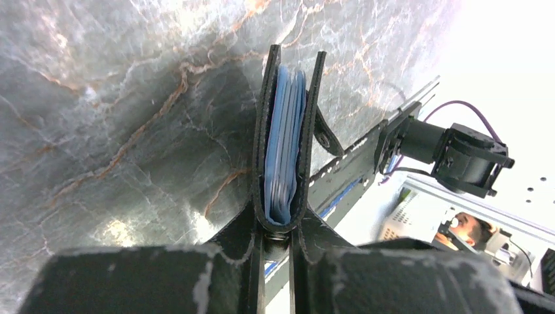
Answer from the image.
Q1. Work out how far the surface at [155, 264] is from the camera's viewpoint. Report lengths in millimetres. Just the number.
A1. 34

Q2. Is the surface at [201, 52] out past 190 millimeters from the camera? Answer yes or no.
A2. No

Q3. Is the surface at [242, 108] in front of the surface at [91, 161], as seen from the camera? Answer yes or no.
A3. No

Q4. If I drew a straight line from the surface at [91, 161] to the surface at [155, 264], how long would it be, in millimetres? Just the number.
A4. 77

